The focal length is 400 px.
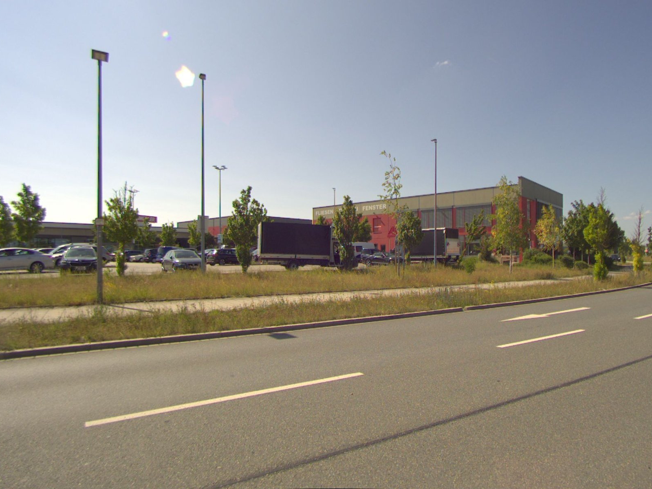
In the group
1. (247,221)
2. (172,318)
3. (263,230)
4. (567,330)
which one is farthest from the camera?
(263,230)

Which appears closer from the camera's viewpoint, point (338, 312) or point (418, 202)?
point (338, 312)

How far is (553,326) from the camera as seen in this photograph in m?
8.42

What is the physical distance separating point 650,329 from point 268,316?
7896 mm

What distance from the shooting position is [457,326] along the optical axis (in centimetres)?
855

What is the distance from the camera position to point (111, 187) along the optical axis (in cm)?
1905

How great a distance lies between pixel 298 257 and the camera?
29116 millimetres

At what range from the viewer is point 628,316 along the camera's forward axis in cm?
960

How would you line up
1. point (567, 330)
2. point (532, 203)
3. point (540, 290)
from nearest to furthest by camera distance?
1. point (567, 330)
2. point (540, 290)
3. point (532, 203)

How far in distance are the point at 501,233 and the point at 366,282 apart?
16725 millimetres

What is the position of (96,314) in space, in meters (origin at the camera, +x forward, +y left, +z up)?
(9.18, 5.17, -1.51)

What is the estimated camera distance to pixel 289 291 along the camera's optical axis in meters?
15.2

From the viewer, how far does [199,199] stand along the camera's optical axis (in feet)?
71.7

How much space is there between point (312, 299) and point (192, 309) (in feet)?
11.7

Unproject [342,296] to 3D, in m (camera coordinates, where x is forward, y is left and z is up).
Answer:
(12.37, -0.51, -1.56)

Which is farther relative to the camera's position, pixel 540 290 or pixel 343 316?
pixel 540 290

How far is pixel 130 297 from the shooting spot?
12.5m

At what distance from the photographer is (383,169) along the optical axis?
69.8ft

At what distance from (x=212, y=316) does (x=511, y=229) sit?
25702 millimetres

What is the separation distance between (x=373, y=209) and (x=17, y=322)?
238 feet

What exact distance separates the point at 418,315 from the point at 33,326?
8.59 meters

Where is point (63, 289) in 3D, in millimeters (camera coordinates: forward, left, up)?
(12134, 7804, -1280)

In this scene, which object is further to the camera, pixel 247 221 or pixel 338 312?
pixel 247 221
